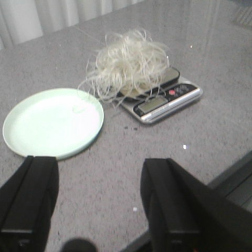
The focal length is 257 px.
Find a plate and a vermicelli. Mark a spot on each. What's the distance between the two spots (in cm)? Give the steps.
Plate: pixel (53, 123), depth ≈ 48.0 cm
Vermicelli: pixel (130, 63), depth ≈ 46.0 cm
Gap across the image ≈ 17.6 cm
Depth gap = 48.0 - 46.0 = 2.0 cm
Total distance = sqrt(gap across the image^2 + depth gap^2) = sqrt(17.6^2 + 2.0^2) = 17.7 cm
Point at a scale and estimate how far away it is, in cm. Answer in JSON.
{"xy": [164, 100], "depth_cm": 48.0}
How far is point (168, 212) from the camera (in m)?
0.083
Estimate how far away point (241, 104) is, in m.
0.482
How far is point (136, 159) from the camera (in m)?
0.409
